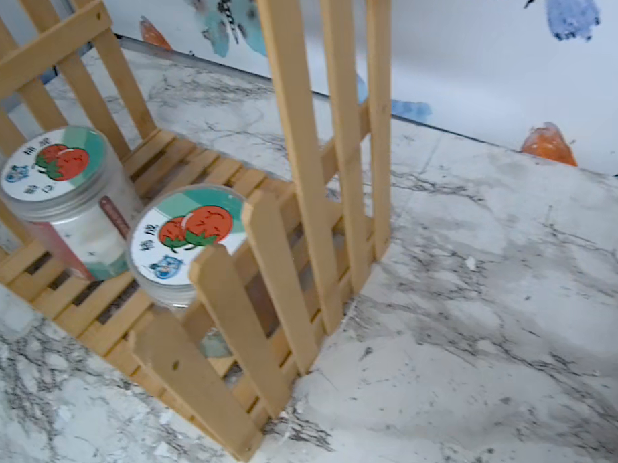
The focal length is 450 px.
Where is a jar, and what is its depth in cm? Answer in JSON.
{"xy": [67, 190], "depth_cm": 31.4}
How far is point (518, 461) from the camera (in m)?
0.297
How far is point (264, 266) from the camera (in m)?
0.232
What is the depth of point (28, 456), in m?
0.328
